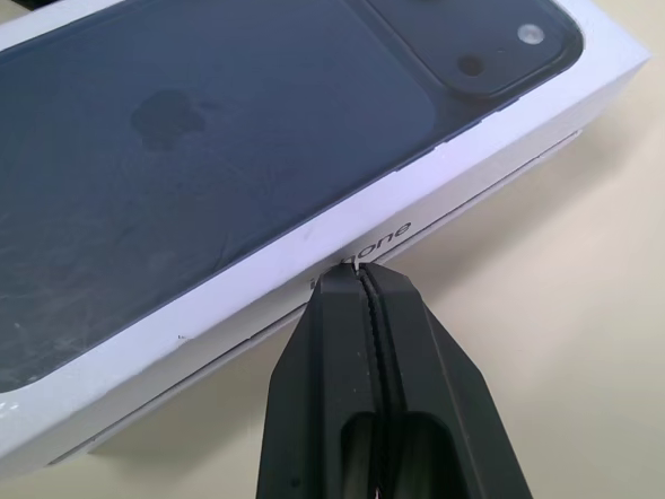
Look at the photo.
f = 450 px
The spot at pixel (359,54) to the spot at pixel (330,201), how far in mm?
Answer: 41
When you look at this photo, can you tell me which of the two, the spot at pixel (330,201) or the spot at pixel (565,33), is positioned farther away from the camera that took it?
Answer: spot at pixel (565,33)
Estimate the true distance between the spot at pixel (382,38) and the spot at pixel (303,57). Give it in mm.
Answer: 21
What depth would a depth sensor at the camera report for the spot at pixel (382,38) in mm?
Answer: 110
